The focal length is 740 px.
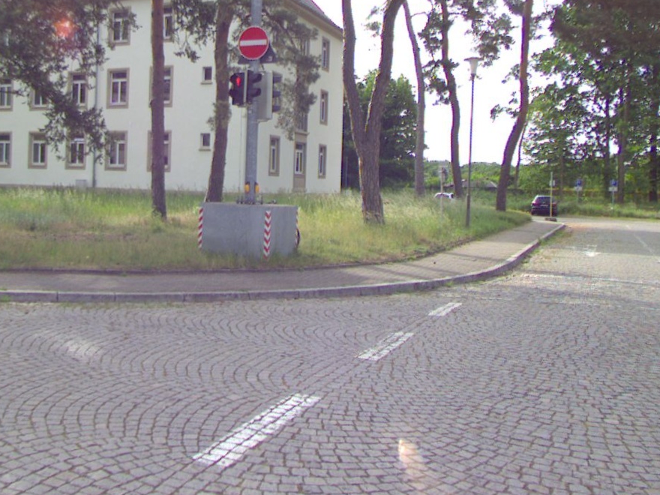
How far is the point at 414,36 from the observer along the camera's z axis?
3286cm

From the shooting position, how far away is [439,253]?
1752 cm

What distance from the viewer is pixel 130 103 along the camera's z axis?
1608 inches

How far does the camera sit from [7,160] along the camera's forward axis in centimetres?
4396

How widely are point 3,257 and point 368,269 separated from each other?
20.7 ft

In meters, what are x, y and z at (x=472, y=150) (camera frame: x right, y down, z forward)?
(4.34, -2.97, 24.50)

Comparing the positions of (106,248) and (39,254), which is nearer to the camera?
(39,254)

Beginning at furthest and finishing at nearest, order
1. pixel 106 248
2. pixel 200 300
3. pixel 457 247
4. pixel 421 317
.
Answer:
pixel 457 247
pixel 106 248
pixel 200 300
pixel 421 317

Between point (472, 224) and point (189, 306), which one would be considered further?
point (472, 224)

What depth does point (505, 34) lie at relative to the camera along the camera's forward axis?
46004mm

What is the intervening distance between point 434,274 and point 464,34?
112ft

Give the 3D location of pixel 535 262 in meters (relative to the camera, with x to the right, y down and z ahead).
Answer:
(4.45, 0.27, 17.79)

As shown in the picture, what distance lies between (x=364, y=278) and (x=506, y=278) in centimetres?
324

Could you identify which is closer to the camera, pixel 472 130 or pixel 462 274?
pixel 462 274

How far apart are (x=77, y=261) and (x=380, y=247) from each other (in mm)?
7102

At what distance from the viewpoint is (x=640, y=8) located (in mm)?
39419

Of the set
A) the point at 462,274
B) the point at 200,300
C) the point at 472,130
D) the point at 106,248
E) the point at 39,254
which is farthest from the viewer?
the point at 472,130

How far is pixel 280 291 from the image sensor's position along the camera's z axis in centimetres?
1089

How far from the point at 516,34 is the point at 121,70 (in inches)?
959

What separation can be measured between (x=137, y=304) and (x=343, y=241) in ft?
25.6

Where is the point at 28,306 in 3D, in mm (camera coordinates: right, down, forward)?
(-3526, 689, 8346)

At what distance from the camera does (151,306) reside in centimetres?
900

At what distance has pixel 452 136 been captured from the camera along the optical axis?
47854mm
